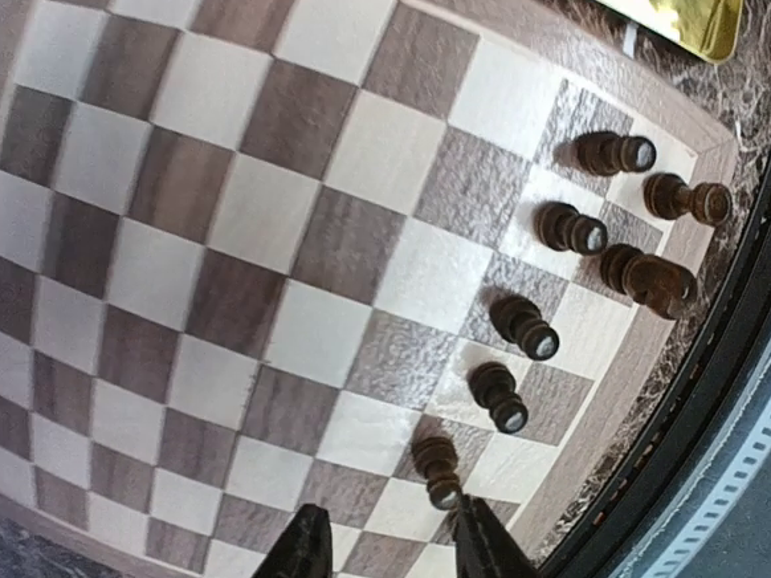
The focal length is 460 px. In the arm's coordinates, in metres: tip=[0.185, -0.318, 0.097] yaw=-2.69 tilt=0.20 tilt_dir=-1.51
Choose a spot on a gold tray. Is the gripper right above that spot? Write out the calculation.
Gold tray: at (688, 0)
Going straight down, the gripper lands at: (379, 398)
Error right in the image ~ 0.139 m
Error up in the image ~ 0.157 m
Image right, in the arm's axes = (cos(yaw), sin(yaw)) = (cos(-2.69), sin(-2.69)) = (-0.900, -0.436)
Image up, in the arm's axes = (-sin(yaw), cos(yaw)) = (0.436, -0.900)
Move = error right * image right + error up * image up = 0.139 * (-0.900, -0.436) + 0.157 * (0.436, -0.900) = (-0.057, -0.202) m
Target = tip + move = (0.185, -0.318) + (-0.057, -0.202) = (0.128, -0.520) m
Distance to move = sqrt((-0.057)**2 + (-0.202)**2) = 0.210 m
Lined up (within 0.02 m)? 0.210 >= 0.02, so no
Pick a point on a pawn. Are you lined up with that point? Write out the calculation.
Pawn: at (669, 198)
Going straight down, the gripper lands at: (379, 398)
Error right in the image ~ 0.097 m
Error up in the image ~ 0.069 m
Image right, in the arm's axes = (cos(yaw), sin(yaw)) = (cos(-2.69), sin(-2.69)) = (-0.900, -0.436)
Image up, in the arm's axes = (-sin(yaw), cos(yaw)) = (0.436, -0.900)
Move = error right * image right + error up * image up = 0.097 * (-0.900, -0.436) + 0.069 * (0.436, -0.900) = (-0.057, -0.104) m
Target = tip + move = (0.185, -0.318) + (-0.057, -0.104) = (0.128, -0.422) m
Distance to move = sqrt((-0.057)**2 + (-0.104)**2) = 0.119 m
Lined up (within 0.02 m)? 0.119 >= 0.02, so no
